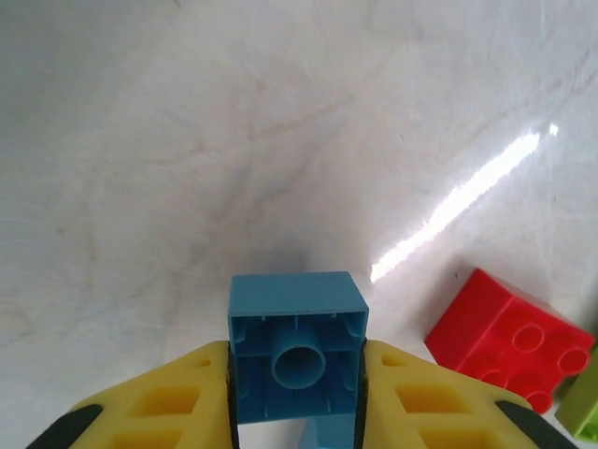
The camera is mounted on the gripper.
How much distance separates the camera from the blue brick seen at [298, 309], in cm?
7.9 cm
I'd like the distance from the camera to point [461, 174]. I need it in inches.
4.3 in
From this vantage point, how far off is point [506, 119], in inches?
4.1 in
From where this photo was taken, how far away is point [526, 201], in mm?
111 mm
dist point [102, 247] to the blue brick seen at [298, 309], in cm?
6.8 cm
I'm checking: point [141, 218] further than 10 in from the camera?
nope
